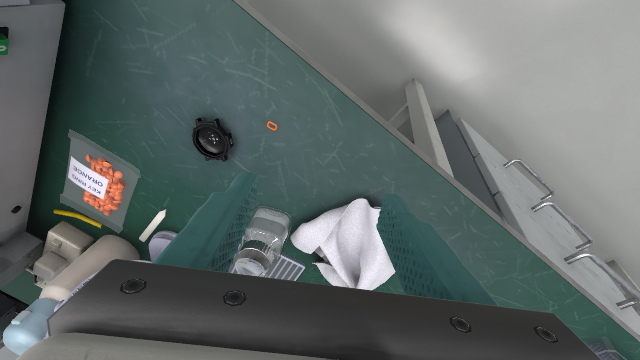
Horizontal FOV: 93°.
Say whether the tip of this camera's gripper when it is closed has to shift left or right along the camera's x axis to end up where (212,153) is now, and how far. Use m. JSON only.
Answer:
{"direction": "left", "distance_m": 0.127}

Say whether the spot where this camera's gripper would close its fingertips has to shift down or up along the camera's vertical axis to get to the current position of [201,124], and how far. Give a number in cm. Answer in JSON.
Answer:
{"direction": "up", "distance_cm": 7.5}

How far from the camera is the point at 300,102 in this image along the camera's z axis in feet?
1.037

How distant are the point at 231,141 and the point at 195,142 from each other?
0.043 metres

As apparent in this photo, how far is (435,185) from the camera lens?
13.33 inches

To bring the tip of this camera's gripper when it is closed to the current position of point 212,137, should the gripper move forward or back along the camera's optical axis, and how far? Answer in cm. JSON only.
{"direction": "forward", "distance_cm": 16.9}

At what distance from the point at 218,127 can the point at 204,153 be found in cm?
4.1

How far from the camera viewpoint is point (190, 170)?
1.284 ft

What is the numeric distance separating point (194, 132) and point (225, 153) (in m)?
0.041

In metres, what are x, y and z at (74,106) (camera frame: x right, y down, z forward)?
(-0.299, -0.089, 0.371)

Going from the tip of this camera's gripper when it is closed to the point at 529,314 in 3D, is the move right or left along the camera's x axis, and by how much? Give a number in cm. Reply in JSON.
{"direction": "right", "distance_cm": 5.3}

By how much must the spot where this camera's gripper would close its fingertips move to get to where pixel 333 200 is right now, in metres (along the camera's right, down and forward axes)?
(0.017, 0.012, 0.190)

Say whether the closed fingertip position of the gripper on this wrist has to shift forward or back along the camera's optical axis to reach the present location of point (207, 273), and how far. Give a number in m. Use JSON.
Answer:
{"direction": "back", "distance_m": 0.115}

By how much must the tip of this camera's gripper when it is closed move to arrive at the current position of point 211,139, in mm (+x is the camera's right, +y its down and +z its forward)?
(-126, -60, 171)

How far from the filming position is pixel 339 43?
976 mm

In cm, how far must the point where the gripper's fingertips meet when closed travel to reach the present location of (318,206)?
20.0

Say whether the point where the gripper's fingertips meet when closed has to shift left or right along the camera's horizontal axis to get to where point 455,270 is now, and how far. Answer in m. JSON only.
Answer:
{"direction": "right", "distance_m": 0.050}

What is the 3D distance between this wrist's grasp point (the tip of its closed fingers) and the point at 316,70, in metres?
0.164

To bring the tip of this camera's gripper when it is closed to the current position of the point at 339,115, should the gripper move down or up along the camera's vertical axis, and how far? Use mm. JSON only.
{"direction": "up", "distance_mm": 80}

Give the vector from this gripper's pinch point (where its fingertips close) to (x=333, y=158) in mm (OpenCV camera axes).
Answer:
(16, -37, 159)
